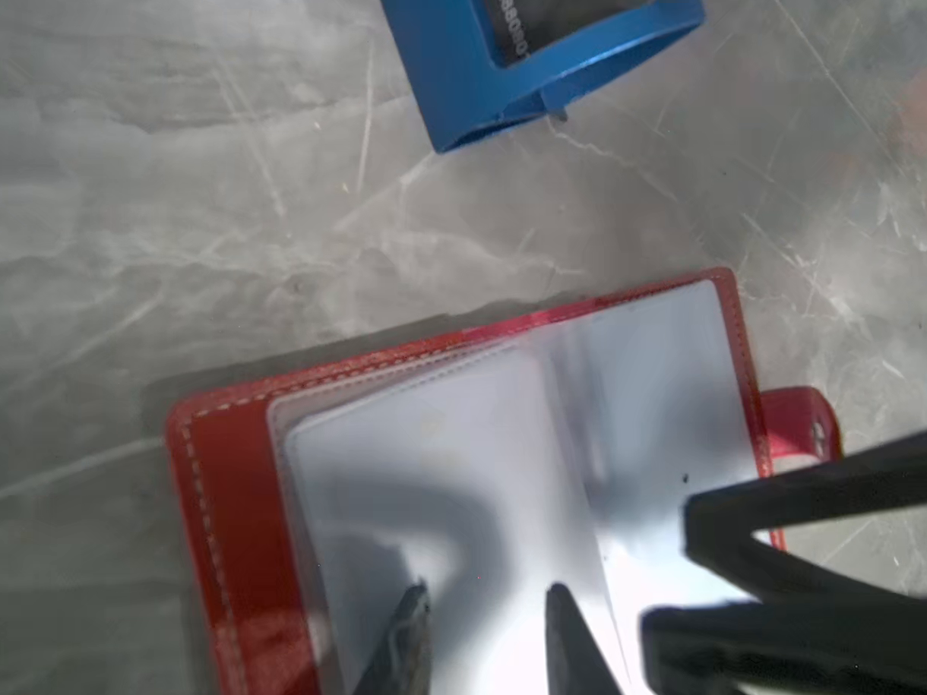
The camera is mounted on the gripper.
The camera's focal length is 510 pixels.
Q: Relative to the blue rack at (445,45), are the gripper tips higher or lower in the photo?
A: lower
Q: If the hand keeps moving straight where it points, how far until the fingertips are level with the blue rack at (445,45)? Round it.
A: 2 inches
